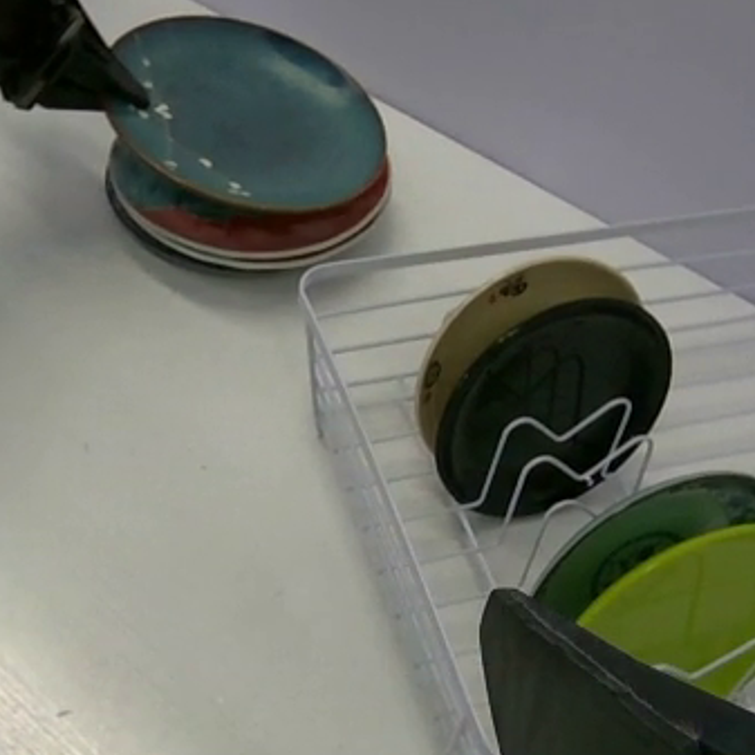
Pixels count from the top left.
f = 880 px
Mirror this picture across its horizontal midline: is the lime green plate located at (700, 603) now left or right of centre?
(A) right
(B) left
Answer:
A
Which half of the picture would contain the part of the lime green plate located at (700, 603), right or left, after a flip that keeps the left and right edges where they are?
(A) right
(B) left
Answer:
A
